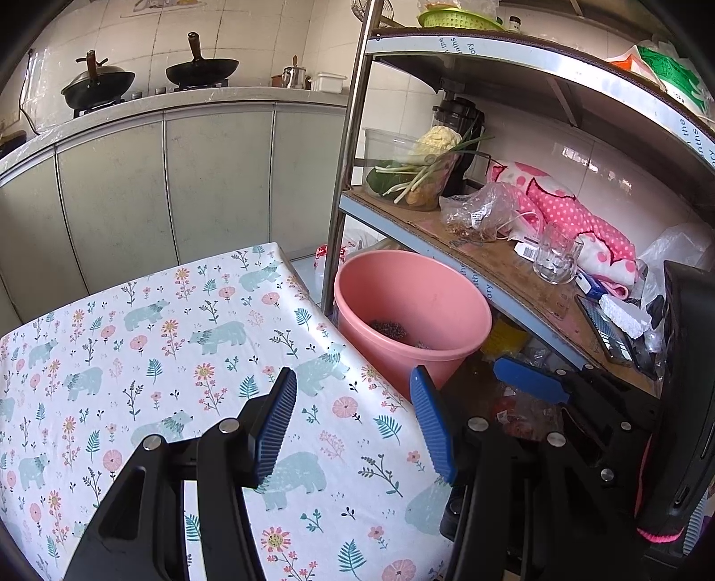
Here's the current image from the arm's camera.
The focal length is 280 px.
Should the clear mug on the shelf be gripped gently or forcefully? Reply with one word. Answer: Gently
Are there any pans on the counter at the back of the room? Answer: Yes, there are.
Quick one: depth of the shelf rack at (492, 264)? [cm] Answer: Approx. 41.4 cm
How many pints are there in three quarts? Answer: Six pints
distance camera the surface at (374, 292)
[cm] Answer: Approx. 47.3 cm
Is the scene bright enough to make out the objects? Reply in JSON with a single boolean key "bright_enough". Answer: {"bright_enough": true}
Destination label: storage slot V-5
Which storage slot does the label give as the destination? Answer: Slot V-5
